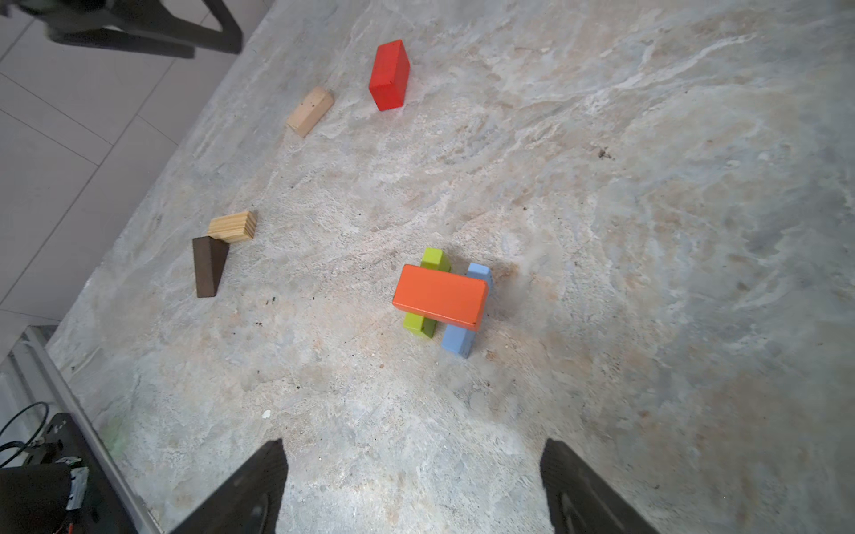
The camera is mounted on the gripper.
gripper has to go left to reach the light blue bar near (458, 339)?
no
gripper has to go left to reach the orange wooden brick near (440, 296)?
no
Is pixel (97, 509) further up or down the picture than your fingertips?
down
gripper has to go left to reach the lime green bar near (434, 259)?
no
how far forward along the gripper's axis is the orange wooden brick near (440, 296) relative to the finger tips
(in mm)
112 millimeters
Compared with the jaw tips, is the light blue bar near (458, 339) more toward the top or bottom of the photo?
top
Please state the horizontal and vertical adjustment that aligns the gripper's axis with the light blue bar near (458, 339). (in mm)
right: 33 millimeters and down: 32 millimeters
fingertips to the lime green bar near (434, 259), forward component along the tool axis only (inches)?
5.8 inches
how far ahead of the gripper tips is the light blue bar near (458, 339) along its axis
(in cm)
10.2 centimeters
